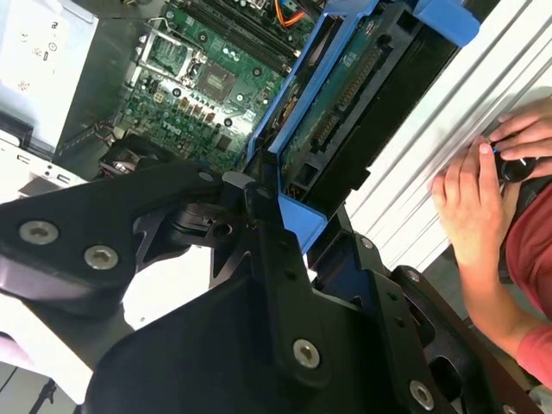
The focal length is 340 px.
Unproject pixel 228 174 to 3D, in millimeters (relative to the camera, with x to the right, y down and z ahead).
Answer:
(-16, -11, 121)

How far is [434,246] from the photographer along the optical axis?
22.60 inches

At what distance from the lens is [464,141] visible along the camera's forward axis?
0.488m

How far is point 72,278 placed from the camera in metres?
0.061

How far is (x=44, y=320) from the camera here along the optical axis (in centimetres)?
6.1

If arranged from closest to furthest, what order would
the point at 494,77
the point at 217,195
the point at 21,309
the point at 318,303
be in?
the point at 21,309, the point at 318,303, the point at 217,195, the point at 494,77

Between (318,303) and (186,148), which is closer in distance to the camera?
(318,303)

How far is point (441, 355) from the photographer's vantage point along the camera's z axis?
0.323 ft

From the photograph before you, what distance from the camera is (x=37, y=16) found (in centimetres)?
27.2

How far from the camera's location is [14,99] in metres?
0.303

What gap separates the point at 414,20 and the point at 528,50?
0.451 meters

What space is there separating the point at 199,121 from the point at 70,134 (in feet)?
0.526

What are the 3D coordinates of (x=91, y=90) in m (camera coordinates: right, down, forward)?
(-0.181, -0.113, 0.336)

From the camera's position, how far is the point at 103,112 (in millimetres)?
400

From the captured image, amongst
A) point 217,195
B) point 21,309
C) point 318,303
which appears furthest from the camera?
point 217,195

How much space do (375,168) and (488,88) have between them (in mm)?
179

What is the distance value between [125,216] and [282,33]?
381mm

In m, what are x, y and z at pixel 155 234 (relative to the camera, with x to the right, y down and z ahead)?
(-0.035, 0.008, 0.101)

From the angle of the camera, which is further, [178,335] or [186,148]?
[186,148]

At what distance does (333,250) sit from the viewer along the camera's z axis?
13.1 centimetres

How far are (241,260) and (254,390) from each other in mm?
39

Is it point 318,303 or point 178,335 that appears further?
point 318,303

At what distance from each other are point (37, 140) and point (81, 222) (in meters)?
0.316
